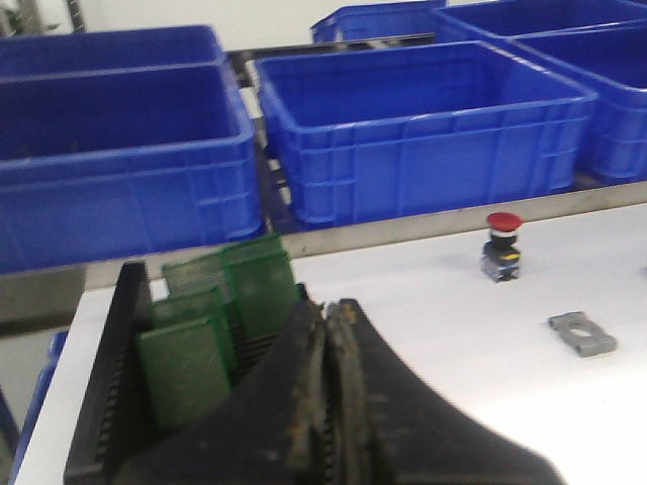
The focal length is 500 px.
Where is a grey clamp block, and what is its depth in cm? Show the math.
Pixel: (582, 333)
Edge pixels: (563, 315), (603, 352)
Apparent size = √((603 - 563)² + (352 - 315)²) = 54 px
Actual size ≈ 5.0 cm
Depth = focal length · actual size / apparent size = 500 · 5.0 / 54 = 46.3 cm
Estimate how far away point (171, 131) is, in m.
0.830
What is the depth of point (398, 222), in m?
0.668
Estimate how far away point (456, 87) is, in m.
0.892
